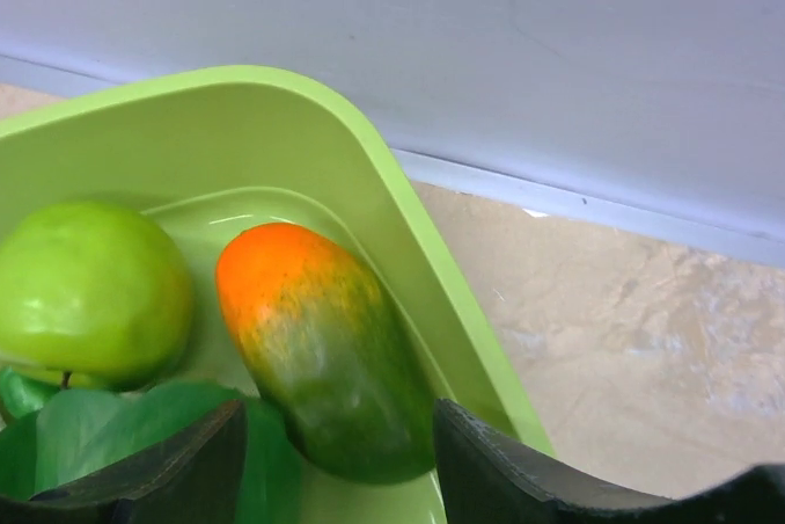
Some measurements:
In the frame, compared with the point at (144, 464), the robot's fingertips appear higher.
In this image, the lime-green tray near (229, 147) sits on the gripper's left.
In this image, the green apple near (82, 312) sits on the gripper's left.
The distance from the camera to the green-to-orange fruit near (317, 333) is 0.177 m.
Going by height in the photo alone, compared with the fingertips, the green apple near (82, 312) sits higher.
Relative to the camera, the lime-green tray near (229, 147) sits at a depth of 0.220 m.
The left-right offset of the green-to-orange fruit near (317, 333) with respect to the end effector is 0.007 m to the left.
